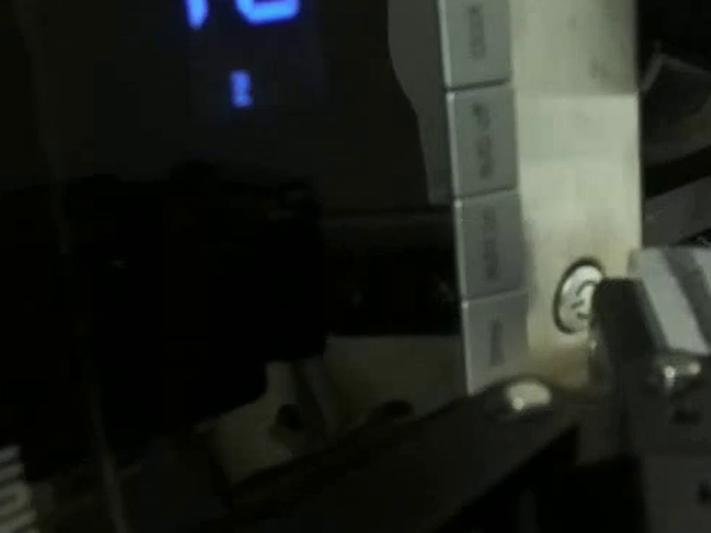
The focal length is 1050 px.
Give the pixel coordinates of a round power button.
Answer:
(579, 296)

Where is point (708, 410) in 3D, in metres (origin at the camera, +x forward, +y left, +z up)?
(0.118, -0.041, -0.017)

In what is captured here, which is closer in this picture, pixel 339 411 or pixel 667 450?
pixel 667 450

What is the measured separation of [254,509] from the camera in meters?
0.16

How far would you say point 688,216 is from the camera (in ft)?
0.90

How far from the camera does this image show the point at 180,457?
0.15 metres

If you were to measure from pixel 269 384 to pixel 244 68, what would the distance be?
4.5 centimetres

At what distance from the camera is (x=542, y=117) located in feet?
0.55

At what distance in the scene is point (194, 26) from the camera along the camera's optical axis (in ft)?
0.43

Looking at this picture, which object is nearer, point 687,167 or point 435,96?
point 435,96

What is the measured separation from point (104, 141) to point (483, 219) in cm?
6.1

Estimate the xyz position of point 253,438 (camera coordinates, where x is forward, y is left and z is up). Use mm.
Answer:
(154, 14, -24)

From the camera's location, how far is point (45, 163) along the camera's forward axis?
0.13 metres

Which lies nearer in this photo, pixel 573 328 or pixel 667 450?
pixel 667 450

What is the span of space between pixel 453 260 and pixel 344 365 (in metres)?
0.02

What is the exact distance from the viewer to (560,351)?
0.18 meters

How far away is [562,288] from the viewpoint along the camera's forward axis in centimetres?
18.0

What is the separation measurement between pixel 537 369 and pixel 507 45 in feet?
0.19
